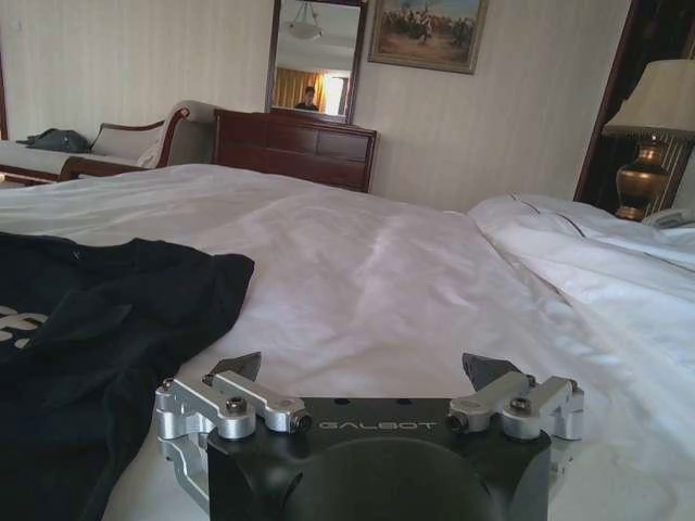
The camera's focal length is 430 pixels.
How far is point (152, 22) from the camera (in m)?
3.355
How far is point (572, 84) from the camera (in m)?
3.060
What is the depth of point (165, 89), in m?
3.478
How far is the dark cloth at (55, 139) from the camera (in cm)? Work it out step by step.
Real span ≈ 47.6 cm
Opposite edges: (27, 136), (88, 143)
Span in the image = √((88 - 27)² + (143 - 136)²) = 61 px
Depth = focal length · real span / span in the image = 430 · 47.6 / 61 = 335.5 cm
